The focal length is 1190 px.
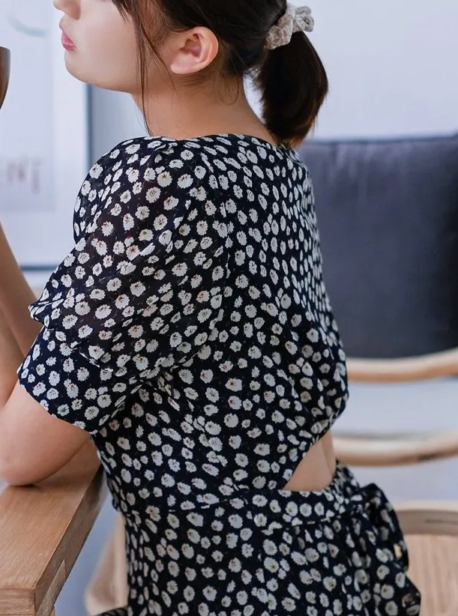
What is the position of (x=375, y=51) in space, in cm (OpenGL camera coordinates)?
(38, 66, -308)

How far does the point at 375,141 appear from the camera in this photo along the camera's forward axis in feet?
9.67

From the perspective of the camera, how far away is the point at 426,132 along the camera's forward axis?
122 inches

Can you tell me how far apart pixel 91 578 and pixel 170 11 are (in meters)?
1.76

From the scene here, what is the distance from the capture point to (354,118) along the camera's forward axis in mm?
3092

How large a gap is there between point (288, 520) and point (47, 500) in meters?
0.21

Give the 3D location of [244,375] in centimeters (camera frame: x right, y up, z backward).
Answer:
(1, -5, -96)

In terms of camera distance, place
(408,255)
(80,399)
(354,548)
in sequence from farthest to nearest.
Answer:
(408,255) > (354,548) > (80,399)

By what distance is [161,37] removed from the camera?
0.98 m

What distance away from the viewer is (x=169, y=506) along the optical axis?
3.16 feet

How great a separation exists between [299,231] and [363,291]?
5.93 feet

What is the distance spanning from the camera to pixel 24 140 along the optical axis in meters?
3.14

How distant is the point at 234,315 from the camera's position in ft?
3.12

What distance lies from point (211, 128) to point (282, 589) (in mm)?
398

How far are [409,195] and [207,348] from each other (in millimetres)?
1993

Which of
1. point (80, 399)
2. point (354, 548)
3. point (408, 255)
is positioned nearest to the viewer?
point (80, 399)

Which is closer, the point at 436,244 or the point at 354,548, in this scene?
the point at 354,548

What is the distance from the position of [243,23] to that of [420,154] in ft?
6.38

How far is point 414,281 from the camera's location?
2.86 metres

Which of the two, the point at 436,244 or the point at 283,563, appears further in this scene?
the point at 436,244

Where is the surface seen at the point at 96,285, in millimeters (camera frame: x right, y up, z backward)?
(-97, 16, -873)

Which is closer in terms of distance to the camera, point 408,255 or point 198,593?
point 198,593

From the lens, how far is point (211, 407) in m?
0.95
